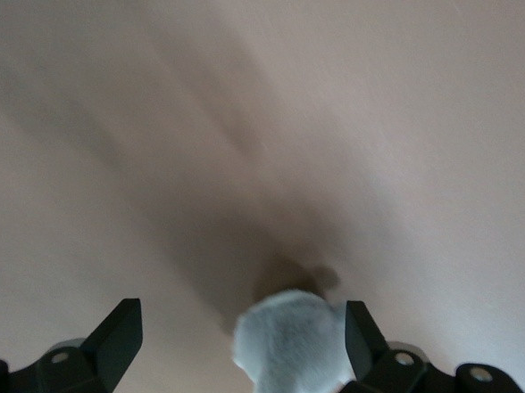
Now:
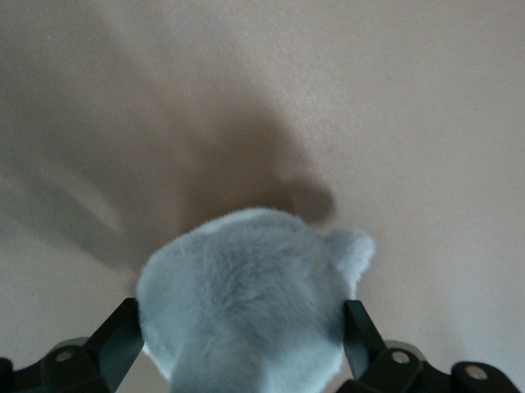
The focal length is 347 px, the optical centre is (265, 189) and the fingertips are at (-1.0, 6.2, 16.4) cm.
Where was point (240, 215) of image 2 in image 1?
[286, 296]
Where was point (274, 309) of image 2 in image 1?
[302, 351]
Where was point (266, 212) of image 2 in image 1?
[299, 295]
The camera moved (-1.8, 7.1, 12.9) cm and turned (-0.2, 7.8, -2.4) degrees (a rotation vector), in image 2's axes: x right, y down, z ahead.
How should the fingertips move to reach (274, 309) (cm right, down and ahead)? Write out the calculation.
In image 1: (302, 351)
Lens distortion: too large to triangulate
Estimated depth ~ 12.1 cm
Right of the camera = (x - centre x) * depth / focal length = (274 - 265) * 12.1 / 347 = 0.3 cm
Down from the camera = (y - centre y) * depth / focal length = (309 - 189) * 12.1 / 347 = 4.2 cm
Offset = (right, down, depth) - fingertips = (0.3, 4.2, 12.1) - (-1.0, 6.2, 16.4) = (1.3, -2.0, -4.3) cm
Between the fingers? no
